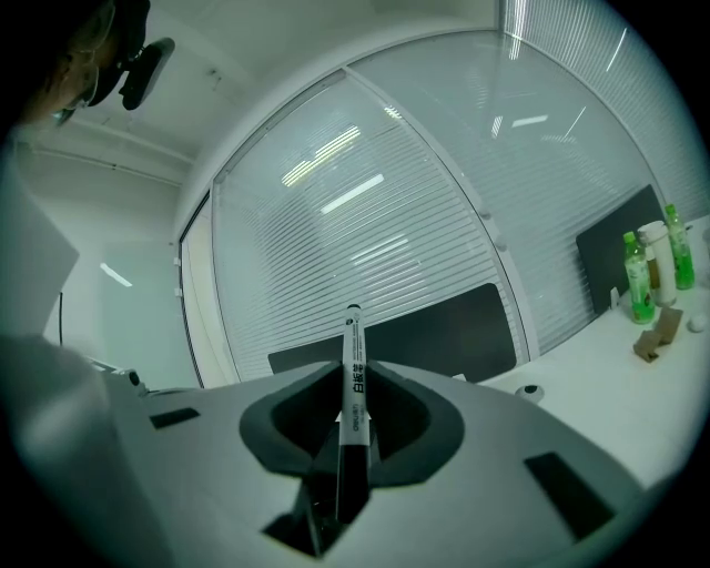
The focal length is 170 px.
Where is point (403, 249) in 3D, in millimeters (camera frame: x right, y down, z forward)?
(142, -89, 461)

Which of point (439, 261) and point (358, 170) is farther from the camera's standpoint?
point (358, 170)

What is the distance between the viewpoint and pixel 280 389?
6.3 centimetres

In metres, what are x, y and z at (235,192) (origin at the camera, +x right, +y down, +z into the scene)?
(-0.737, -0.550, 0.846)

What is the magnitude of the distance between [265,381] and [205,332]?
2.199 m

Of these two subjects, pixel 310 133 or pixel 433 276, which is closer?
pixel 433 276

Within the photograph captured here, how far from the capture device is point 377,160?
49.6 cm

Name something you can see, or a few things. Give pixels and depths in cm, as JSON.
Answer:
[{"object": "pen", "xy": [353, 332], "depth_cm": 13.4}]

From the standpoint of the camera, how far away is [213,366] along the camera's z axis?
4.573ft

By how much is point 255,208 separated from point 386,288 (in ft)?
2.481

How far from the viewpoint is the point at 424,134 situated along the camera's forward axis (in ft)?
1.394

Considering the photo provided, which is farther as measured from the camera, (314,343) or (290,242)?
(290,242)

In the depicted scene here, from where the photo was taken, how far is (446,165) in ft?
1.320

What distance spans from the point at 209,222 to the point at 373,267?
122.3cm

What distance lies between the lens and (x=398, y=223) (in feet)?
1.533

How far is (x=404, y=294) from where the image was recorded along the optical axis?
1.500 feet

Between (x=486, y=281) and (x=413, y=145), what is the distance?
47.7cm

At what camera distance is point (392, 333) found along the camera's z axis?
1.391ft
